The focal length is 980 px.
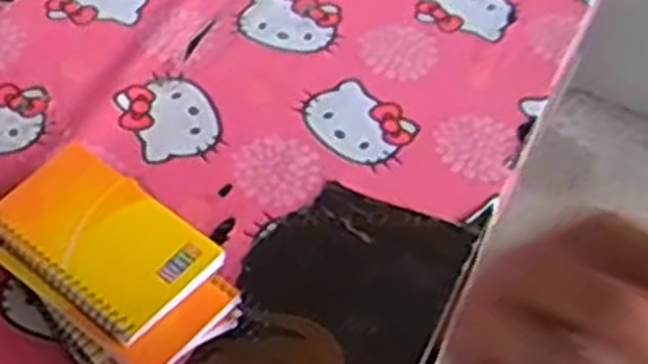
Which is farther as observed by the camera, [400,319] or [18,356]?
[400,319]

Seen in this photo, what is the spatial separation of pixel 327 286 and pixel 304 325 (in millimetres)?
37

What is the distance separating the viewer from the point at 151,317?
1.847ft

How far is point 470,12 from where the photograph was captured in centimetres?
89.1

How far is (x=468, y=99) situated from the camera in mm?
806

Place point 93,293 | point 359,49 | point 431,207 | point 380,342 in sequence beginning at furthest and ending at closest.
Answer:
point 359,49
point 431,207
point 380,342
point 93,293

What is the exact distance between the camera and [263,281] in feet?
2.07

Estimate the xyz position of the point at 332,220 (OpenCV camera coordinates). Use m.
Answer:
(0.006, 0.027, 0.688)

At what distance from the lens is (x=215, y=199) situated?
684mm

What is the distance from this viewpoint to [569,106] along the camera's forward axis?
2.39 metres

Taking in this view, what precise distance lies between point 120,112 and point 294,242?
172mm

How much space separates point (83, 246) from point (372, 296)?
0.628 feet

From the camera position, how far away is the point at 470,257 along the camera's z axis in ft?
2.28

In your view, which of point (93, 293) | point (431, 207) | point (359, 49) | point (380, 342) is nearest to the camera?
point (93, 293)

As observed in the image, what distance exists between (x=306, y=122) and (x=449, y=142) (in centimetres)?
11.1

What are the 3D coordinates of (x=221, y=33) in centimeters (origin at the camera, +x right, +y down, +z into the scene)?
(-8.4, -12.2, 80.6)

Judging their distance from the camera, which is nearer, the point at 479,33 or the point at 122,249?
the point at 122,249

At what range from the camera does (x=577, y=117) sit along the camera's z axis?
2.38m

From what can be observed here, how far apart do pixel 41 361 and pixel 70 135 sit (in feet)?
0.62

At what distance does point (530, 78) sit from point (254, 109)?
0.24 meters

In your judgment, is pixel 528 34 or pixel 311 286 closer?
pixel 311 286

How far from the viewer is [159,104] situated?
74.1cm

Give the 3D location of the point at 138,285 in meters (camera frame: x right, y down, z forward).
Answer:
(-0.109, 0.061, 0.574)
